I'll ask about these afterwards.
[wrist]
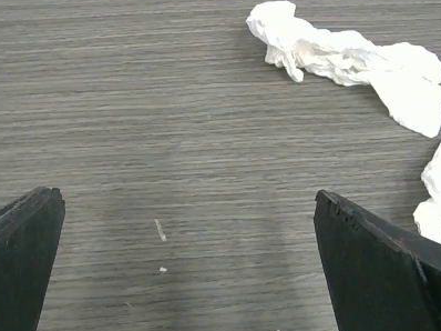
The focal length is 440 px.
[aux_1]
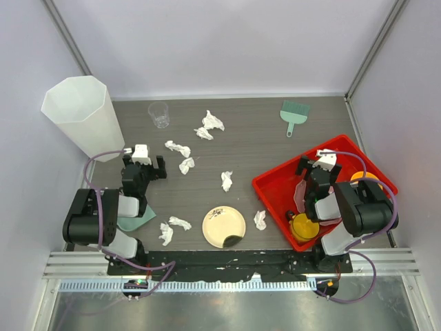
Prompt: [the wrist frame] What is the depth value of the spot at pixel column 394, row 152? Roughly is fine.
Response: 9 inches

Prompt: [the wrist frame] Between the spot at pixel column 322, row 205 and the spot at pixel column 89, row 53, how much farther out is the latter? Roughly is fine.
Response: 3 inches

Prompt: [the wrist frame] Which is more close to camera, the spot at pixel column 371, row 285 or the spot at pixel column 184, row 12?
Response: the spot at pixel column 371, row 285

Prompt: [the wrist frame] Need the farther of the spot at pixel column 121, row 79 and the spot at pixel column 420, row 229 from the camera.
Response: the spot at pixel column 121, row 79

